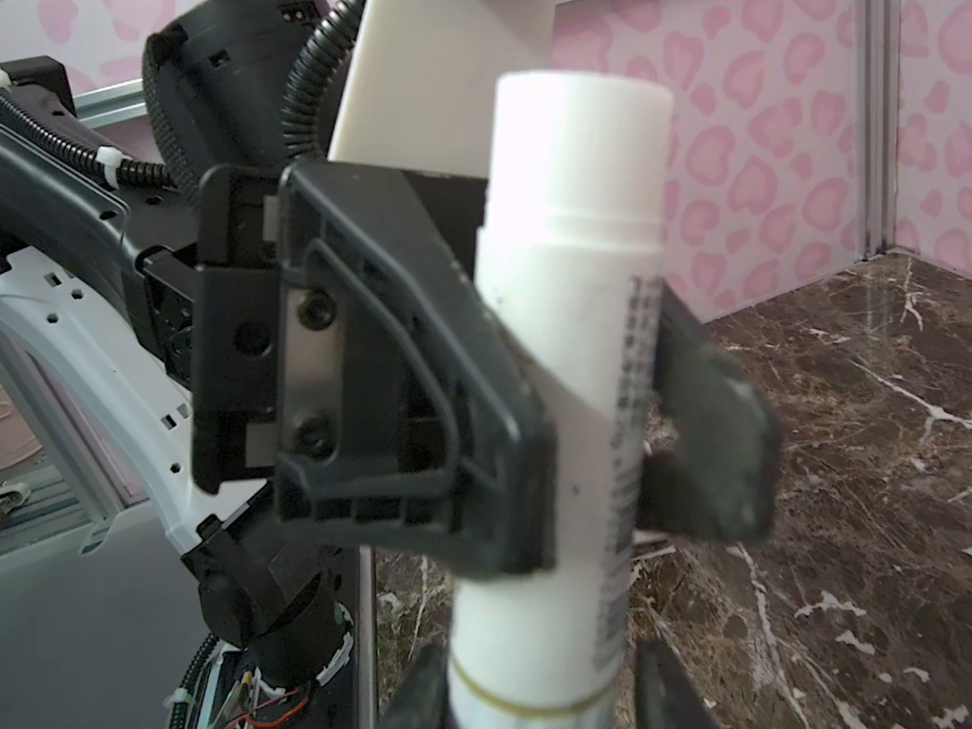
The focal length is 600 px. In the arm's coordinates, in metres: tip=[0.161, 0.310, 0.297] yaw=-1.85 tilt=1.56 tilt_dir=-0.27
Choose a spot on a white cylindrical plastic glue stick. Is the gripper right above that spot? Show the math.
White cylindrical plastic glue stick: pixel (571, 238)
Spot straight below the gripper: (532, 626)
Error right in the picture ≈ 0.019 m
Error up in the picture ≈ 0.003 m
Picture right, in the arm's axes = (cos(yaw), sin(yaw)) = (cos(-1.85), sin(-1.85)) = (-0.276, -0.961)
Picture up, in the arm's axes = (-sin(yaw), cos(yaw)) = (0.961, -0.276)
Move = error right × picture right + error up × picture up = 0.019 × (-0.276, -0.961) + 0.003 × (0.961, -0.276) = (-0.002, -0.019) m
Target = tip + move = (0.161, 0.310) + (-0.002, -0.019) = (0.159, 0.291) m
Length of the move = √((-0.002)² + (-0.019)²) = 0.019 m
Lined up (within 0.02 m)? 0.019 < 0.02, so yes
